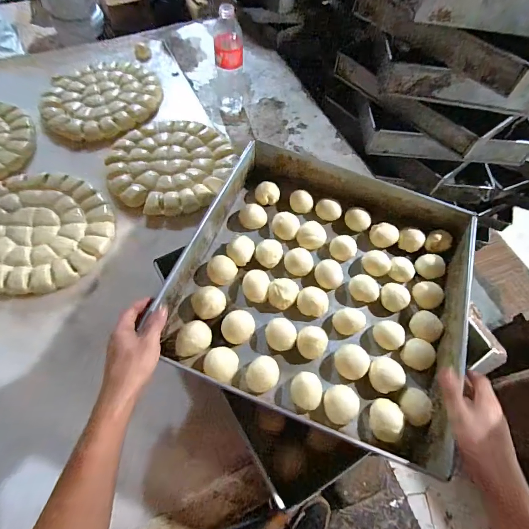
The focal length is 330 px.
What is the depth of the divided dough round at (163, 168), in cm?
72.9
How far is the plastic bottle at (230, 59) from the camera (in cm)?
77.2
